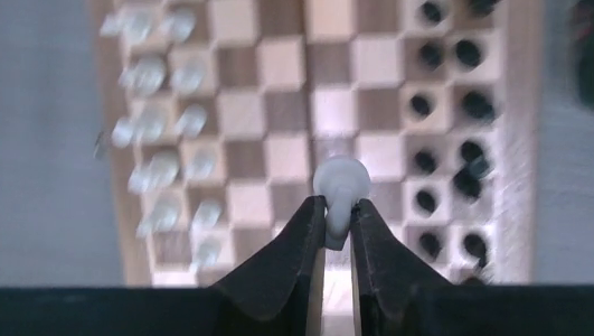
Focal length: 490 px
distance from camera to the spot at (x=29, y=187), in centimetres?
About 39.6 centimetres.
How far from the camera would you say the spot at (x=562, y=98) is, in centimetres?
About 30.7 centimetres.
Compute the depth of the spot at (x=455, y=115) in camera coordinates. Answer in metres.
About 0.299 metres.
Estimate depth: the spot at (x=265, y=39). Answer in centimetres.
About 31.0 centimetres.
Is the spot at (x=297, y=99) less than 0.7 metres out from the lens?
Yes.
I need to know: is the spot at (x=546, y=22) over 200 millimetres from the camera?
Yes.
